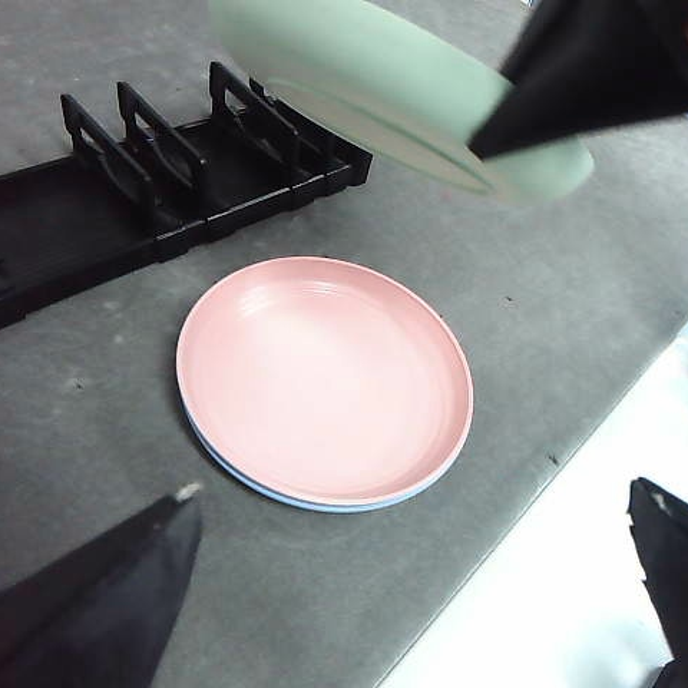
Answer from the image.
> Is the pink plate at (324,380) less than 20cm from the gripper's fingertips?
nope
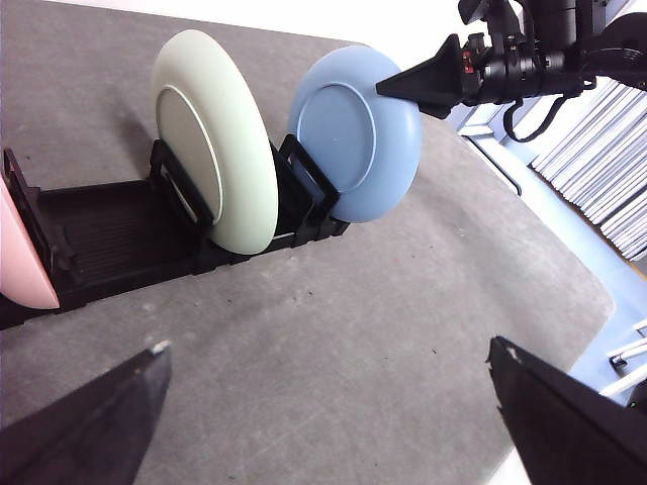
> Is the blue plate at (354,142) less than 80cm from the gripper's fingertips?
yep
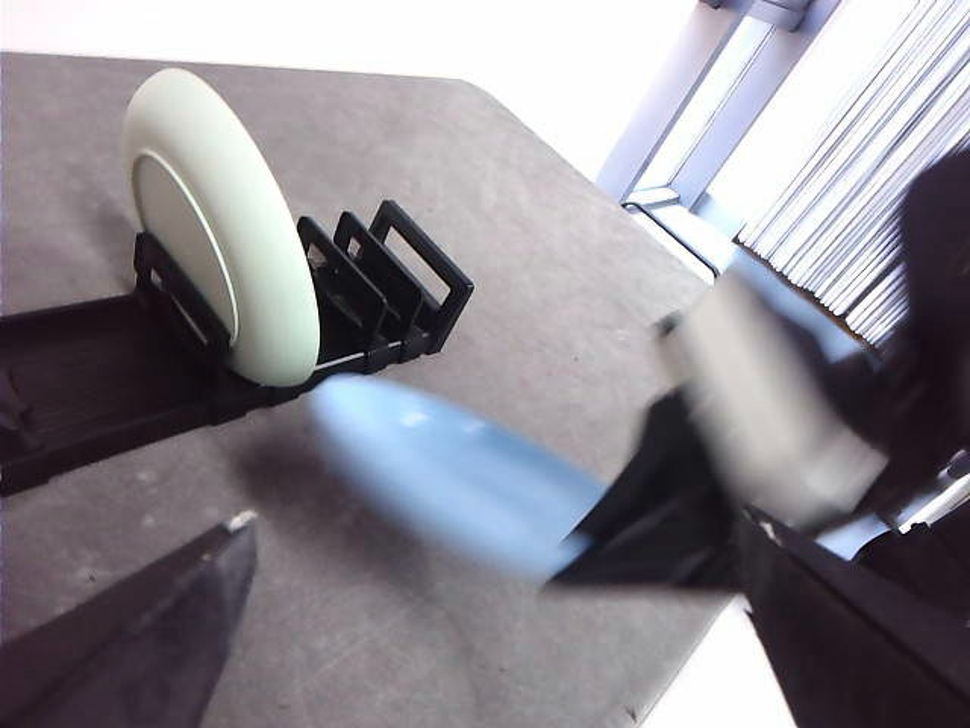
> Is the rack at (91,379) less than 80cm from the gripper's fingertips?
yep
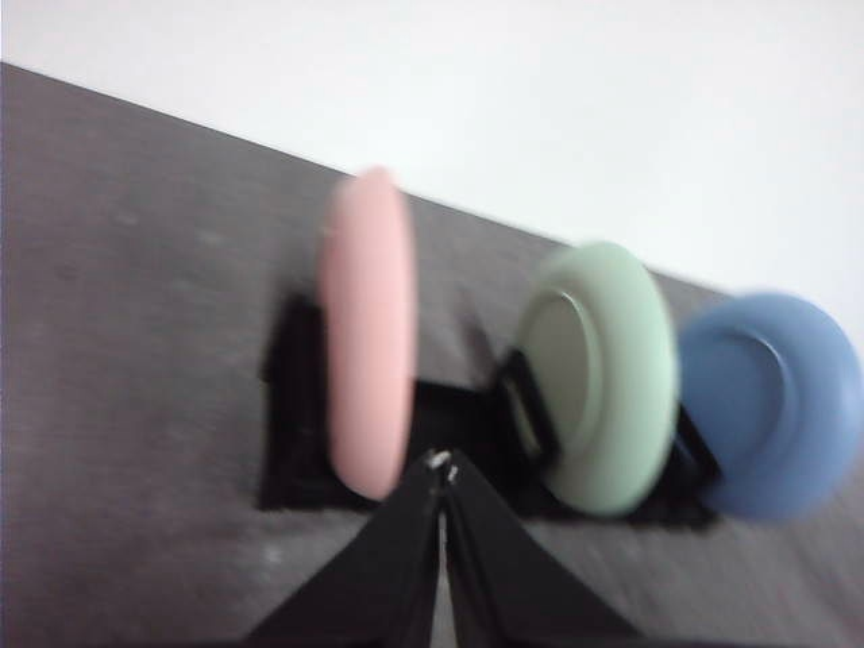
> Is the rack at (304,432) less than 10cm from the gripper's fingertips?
nope
